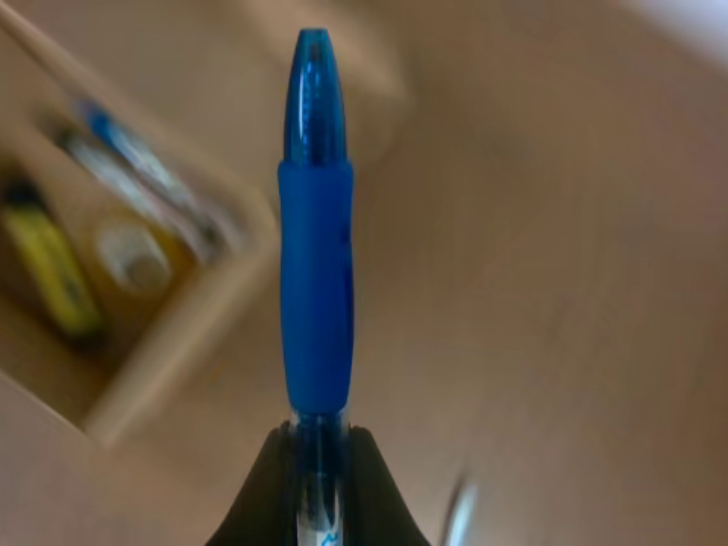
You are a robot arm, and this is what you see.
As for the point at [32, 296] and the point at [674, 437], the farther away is the point at [674, 437].
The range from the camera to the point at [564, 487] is 0.329 meters.
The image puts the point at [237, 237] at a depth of 0.311 meters.
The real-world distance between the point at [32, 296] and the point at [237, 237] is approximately 0.135 meters.
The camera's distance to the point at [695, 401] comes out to 0.342 meters.
